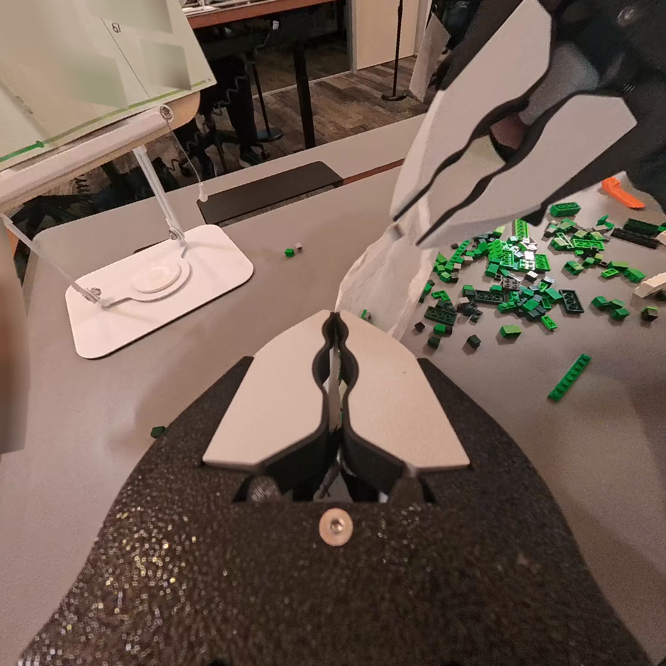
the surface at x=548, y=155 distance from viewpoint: 4.8 inches.
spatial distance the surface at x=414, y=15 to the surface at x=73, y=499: 201.9 inches.
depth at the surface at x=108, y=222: 19.1 inches.
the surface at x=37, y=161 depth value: 8.9 inches.
